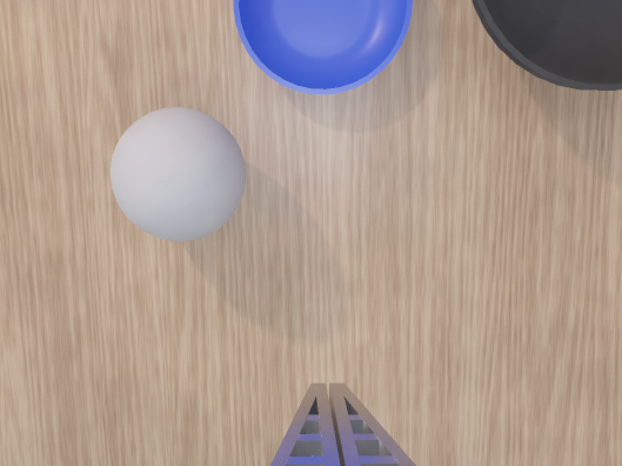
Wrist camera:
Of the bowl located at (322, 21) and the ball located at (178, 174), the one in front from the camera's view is the ball.
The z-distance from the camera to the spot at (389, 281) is 13.6 inches.
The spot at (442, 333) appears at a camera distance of 13.8 inches.
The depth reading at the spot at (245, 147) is 13.2 inches.
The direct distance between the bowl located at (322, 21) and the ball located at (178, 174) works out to 5.0 inches.
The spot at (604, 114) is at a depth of 13.2 inches.
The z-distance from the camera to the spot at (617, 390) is 14.0 inches.
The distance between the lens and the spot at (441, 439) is 14.1 inches.
